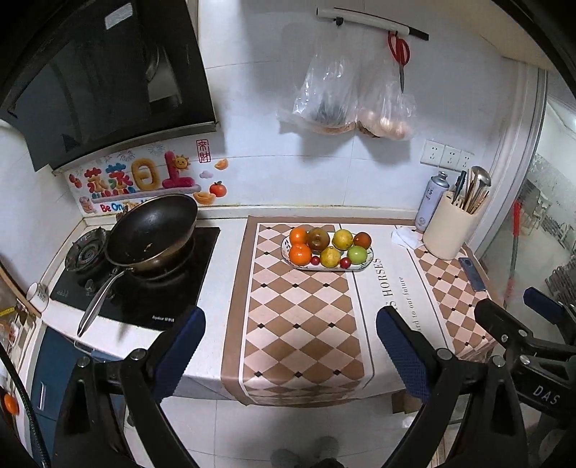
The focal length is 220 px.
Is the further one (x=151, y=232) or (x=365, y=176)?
(x=365, y=176)

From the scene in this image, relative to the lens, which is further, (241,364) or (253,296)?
(253,296)

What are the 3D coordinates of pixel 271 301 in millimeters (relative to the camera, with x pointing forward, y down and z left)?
(538, 144, 44)

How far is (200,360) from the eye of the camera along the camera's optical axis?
0.415m

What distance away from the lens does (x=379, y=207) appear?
0.781m

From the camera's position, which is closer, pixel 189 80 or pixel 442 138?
pixel 189 80

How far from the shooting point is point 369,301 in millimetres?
537

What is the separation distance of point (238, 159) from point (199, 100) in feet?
0.810

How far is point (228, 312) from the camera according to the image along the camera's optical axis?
1.678ft

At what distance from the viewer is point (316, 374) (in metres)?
0.402

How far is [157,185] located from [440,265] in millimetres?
1042

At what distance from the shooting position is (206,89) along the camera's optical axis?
0.400 m

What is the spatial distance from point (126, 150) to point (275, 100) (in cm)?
54.5

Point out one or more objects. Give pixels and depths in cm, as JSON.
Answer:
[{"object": "black pan", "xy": [151, 232], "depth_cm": 61.6}, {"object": "oval white plate", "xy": [367, 261], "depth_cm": 61.3}, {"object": "spray can", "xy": [430, 201], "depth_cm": 67.1}, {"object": "phone", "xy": [472, 273], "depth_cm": 58.6}, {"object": "cream utensil holder", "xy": [449, 230], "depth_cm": 57.7}, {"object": "brown pear", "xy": [318, 239], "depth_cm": 58.3}]

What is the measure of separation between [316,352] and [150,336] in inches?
16.15

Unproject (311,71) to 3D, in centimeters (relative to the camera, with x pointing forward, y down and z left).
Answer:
(38.5, -38.8, -4.8)

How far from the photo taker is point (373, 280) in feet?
1.929

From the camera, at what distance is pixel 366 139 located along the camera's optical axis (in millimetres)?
603
